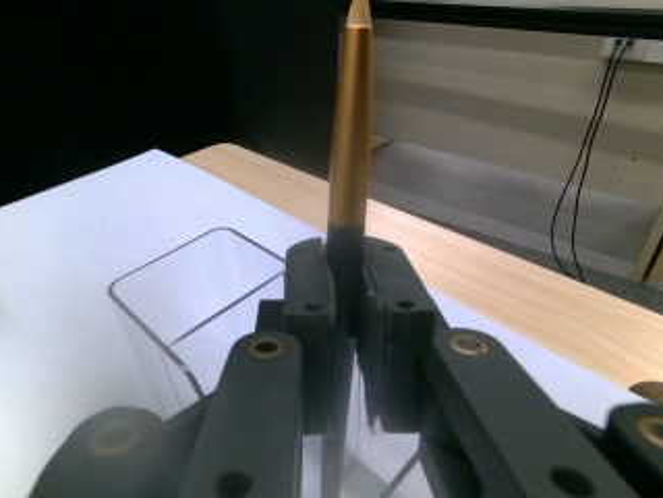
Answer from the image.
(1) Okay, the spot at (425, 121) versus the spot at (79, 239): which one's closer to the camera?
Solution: The spot at (79, 239).
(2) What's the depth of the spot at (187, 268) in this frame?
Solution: Roughly 19.6 centimetres.
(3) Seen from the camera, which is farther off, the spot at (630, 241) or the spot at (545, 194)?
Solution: The spot at (545, 194).
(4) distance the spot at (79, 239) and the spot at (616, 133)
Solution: Roughly 127.3 centimetres.
